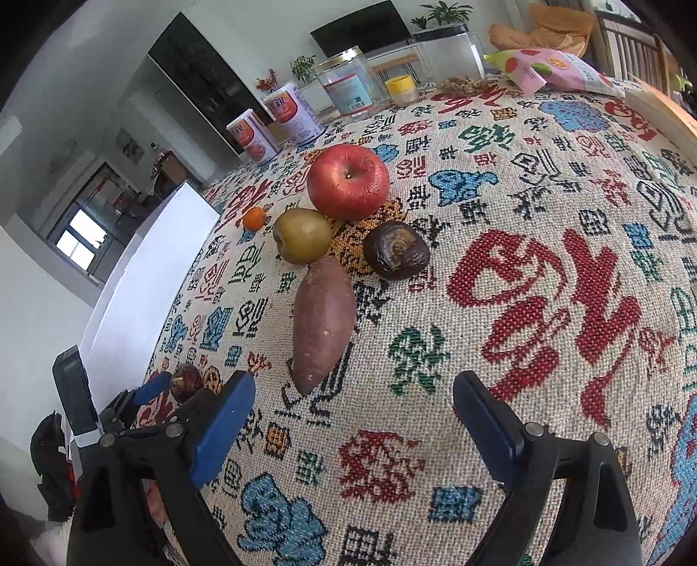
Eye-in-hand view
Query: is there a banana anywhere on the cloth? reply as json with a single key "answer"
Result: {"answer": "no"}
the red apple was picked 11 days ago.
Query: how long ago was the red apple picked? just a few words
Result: 11 days ago
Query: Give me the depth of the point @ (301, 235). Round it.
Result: 20 centimetres
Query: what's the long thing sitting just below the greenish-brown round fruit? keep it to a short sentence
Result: it's a sweet potato with reddish-purple skin.
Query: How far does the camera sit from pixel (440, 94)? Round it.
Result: 31 centimetres
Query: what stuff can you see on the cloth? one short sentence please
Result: there's a red apple, a sweet potato, a greenish-brown round fruit, a dark wrinkled fruit, a tiny orange fruit, some jars and canisters, and a pink patterned bag.
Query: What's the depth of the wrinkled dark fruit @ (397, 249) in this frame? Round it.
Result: 16 centimetres
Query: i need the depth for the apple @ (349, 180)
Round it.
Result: 19 centimetres
